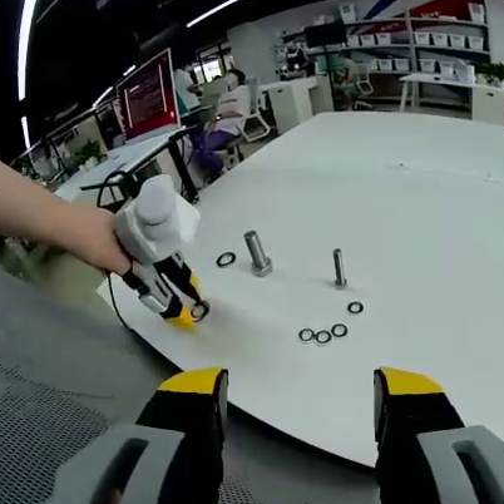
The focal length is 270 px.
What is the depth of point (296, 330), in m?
0.31
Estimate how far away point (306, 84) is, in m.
3.38
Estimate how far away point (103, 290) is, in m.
0.46
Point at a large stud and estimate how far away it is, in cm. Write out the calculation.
Location: (257, 252)
Opposite edges: (245, 232), (266, 274)
Size in pixels = √((266 - 245)² + (274 - 232)²) = 47 px
Actual size ≈ 6.9 cm
Distance from the camera = focal length · actual size / size in pixels = 270 · 6.9 / 47 = 39.6 cm
